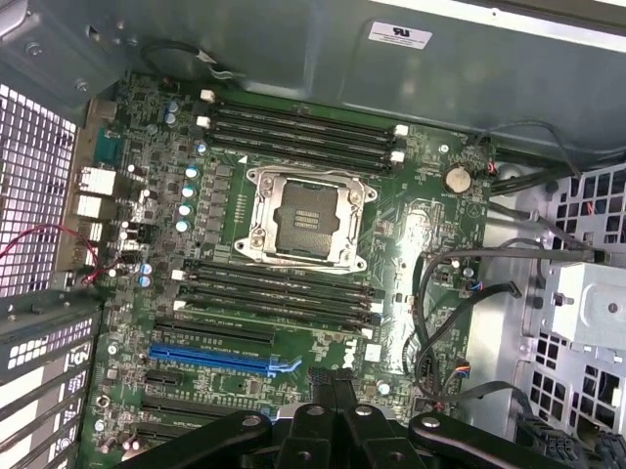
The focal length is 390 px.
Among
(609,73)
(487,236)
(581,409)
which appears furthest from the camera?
(487,236)

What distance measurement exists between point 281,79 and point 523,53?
0.159m

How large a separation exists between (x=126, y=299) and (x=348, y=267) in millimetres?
174

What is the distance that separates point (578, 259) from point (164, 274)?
28.7cm

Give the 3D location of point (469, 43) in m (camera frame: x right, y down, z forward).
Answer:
(0.079, -0.099, 0.192)

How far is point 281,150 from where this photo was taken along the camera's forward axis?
30.2 centimetres

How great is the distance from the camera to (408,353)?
306 millimetres

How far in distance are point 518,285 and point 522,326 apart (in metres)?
0.036

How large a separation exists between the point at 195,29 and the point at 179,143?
0.095 metres

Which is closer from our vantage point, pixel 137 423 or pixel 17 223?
pixel 17 223

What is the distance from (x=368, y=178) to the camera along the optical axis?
1.007ft

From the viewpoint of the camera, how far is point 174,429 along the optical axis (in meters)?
0.294

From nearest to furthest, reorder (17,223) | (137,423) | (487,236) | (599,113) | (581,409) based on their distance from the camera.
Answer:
(17,223), (599,113), (581,409), (137,423), (487,236)

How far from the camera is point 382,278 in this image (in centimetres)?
30.6

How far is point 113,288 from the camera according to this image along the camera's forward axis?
0.295m

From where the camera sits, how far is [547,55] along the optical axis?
0.612 ft

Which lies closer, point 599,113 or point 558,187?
point 599,113

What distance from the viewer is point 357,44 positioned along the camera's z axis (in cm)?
21.3

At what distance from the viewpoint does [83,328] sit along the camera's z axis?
0.891 feet

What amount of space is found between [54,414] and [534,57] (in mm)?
356

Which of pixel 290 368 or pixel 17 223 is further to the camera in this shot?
pixel 290 368

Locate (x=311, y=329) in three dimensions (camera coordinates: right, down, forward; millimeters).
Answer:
(-1, 71, 302)

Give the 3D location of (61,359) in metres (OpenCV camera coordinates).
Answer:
(-0.164, 0.078, 0.248)
